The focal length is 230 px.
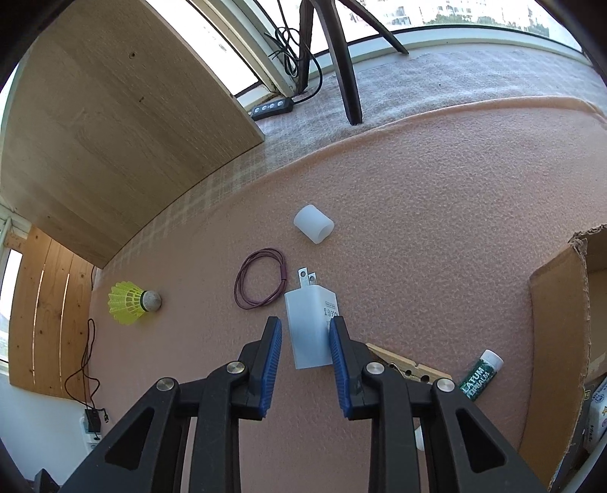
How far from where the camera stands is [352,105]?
0.194m

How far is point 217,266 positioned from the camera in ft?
0.738

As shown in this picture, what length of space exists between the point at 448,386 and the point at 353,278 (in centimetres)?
10.3

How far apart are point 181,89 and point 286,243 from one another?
21.8 centimetres

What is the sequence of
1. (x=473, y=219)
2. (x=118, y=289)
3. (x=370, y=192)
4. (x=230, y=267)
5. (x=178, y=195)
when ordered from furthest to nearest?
(x=178, y=195)
(x=118, y=289)
(x=230, y=267)
(x=370, y=192)
(x=473, y=219)

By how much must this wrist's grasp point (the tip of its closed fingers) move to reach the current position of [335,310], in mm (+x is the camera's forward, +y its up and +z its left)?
(16, 7, -19)

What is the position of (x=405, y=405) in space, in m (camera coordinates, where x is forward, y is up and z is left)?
(0.058, -0.044, -0.031)

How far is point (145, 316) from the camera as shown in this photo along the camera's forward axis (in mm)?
270

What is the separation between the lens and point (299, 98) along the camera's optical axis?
267 millimetres

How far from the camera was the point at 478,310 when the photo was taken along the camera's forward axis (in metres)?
0.114

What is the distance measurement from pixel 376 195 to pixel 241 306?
0.142 m

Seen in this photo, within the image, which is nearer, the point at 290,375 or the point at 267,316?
the point at 290,375

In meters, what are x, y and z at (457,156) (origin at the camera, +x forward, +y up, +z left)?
(0.147, 0.088, -0.125)

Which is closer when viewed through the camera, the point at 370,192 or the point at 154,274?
the point at 370,192

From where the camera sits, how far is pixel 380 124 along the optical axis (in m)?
0.191

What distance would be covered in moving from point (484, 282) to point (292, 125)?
25.9 centimetres

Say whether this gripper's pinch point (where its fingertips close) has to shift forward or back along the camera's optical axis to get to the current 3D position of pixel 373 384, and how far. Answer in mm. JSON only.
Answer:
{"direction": "back", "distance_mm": 58}

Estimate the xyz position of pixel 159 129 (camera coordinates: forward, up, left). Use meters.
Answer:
(0.217, 0.169, 0.182)

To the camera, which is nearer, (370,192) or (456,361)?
(456,361)

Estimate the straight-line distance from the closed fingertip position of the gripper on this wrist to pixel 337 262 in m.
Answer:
0.059

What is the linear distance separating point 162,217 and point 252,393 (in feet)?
1.179

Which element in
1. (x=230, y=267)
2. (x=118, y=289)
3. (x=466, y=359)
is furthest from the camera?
(x=118, y=289)

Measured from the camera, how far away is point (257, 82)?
0.296 m

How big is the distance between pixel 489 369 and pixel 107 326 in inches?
22.50

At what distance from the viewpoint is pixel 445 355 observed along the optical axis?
116 mm

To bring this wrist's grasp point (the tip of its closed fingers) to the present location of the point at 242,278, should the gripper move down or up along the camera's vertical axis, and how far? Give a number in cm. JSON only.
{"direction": "up", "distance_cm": 2.3}

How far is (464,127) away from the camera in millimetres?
149
